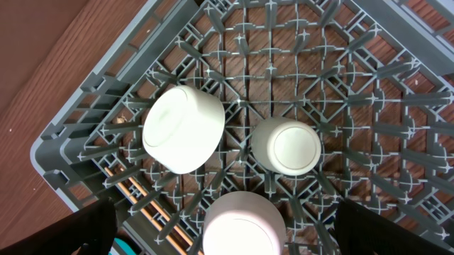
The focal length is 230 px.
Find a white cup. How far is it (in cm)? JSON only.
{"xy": [185, 121], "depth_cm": 26.2}
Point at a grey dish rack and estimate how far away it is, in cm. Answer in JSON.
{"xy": [89, 155], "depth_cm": 36.8}
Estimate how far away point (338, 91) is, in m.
0.336
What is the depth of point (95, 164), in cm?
40.5
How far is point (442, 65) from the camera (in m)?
0.297
